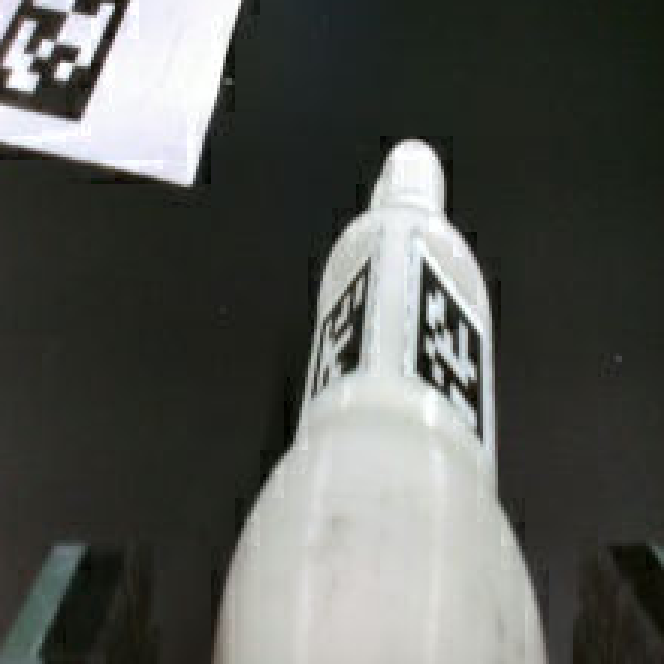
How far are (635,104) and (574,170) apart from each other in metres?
0.037

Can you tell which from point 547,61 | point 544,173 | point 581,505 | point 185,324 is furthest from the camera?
point 547,61

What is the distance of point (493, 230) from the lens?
16.6cm

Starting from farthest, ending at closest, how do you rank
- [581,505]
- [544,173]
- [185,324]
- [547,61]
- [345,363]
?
[547,61] → [544,173] → [185,324] → [581,505] → [345,363]

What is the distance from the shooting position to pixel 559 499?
0.133m

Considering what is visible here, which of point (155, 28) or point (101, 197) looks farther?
point (155, 28)

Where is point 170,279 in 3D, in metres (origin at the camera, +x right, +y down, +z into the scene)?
(-0.054, -0.010, 0.160)

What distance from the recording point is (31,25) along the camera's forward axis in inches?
8.12

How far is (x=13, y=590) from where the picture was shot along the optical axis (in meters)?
0.127

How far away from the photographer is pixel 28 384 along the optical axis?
0.147m

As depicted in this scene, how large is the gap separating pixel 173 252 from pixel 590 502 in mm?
137

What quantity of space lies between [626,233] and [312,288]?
0.110 meters

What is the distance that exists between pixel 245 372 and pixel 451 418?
76mm

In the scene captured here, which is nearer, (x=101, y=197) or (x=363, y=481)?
(x=363, y=481)

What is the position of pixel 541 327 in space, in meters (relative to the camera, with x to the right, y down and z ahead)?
(0.067, -0.001, 0.152)

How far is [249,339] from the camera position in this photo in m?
0.152

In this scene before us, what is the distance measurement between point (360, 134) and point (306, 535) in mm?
126

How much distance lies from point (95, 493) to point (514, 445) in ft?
0.393

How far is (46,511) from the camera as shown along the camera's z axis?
0.439 feet

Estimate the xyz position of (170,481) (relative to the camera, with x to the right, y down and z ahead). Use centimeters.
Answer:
(-4.6, 2.4, 13.6)

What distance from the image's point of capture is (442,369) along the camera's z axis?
0.100 meters

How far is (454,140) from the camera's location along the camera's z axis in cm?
18.2

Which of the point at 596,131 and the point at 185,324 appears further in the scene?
the point at 596,131
